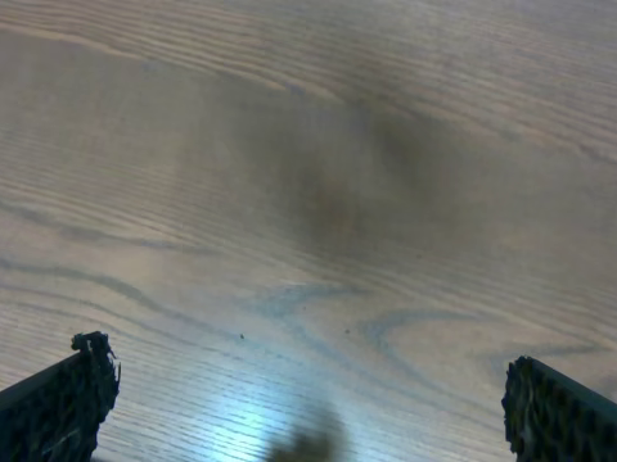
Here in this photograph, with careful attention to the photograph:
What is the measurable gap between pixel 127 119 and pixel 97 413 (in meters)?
0.394

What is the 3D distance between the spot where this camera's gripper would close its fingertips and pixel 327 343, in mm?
290

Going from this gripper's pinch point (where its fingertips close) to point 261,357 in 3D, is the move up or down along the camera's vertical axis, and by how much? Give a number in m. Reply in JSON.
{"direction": "down", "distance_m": 0.080}

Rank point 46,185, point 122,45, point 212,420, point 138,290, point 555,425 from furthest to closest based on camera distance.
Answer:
point 122,45 > point 46,185 > point 138,290 > point 212,420 > point 555,425

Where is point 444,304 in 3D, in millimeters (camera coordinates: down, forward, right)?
(68, 382, 124)

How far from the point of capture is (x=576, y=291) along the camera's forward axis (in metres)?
0.381

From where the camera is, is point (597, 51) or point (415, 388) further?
point (597, 51)

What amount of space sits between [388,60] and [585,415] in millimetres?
425

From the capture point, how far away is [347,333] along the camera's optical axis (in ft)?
1.241

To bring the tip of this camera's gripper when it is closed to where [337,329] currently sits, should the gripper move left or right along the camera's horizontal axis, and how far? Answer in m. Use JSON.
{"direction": "right", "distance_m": 0.027}

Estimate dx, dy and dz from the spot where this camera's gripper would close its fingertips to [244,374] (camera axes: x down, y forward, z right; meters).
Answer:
(0.094, 0.278, -0.056)

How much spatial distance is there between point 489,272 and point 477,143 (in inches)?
5.11

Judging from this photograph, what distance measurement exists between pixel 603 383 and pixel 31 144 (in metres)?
0.592

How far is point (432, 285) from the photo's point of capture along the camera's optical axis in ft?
1.265

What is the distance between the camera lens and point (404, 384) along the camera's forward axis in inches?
14.47

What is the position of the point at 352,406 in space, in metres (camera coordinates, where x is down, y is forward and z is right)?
(0.154, 0.365, 0.039)

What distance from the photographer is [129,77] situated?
44.1 cm

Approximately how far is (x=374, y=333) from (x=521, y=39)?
1.135 ft

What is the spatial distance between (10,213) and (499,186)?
1.581ft

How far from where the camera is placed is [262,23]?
1.482 feet

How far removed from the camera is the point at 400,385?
367 millimetres

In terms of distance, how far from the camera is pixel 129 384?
37.3cm

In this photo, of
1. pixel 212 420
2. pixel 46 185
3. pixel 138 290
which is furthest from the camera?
pixel 46 185

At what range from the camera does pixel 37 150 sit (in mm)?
425

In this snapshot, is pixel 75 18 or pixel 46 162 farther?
pixel 75 18

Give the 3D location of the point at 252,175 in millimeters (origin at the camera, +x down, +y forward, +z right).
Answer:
(-55, 413, -55)
